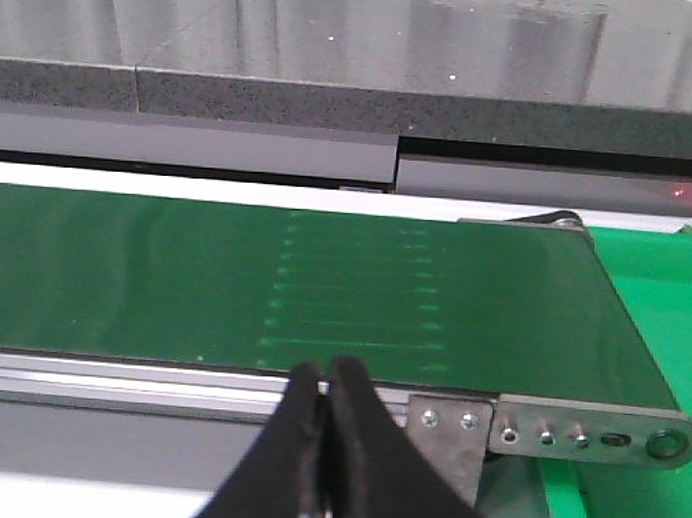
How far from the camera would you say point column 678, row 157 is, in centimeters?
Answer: Point column 678, row 157 sits about 56.2 centimeters away.
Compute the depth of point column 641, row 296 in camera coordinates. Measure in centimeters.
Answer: Somewhere near 48.0 centimeters.
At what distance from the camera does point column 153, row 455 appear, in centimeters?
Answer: Looks like 33.0 centimeters.
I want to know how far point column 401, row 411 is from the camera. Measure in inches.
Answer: Looks like 11.1 inches.
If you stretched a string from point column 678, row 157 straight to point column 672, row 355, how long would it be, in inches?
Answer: The distance is about 8.2 inches.
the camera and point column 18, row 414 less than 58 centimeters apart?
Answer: Yep
